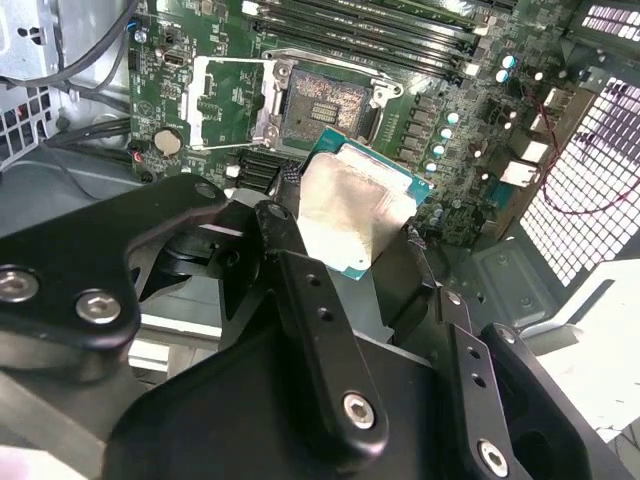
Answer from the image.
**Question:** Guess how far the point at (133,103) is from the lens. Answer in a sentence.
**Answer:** The camera's distance to the point at (133,103) comes out to 11.6 inches.

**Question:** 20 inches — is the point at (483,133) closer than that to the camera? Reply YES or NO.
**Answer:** YES

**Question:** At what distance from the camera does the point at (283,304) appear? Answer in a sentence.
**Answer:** The z-distance from the camera to the point at (283,304) is 3.2 inches.

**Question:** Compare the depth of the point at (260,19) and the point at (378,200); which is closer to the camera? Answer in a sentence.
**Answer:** Measured from the camera, the closer of the point at (260,19) and the point at (378,200) is the point at (378,200).

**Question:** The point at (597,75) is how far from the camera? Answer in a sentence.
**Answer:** The depth of the point at (597,75) is 9.8 inches.

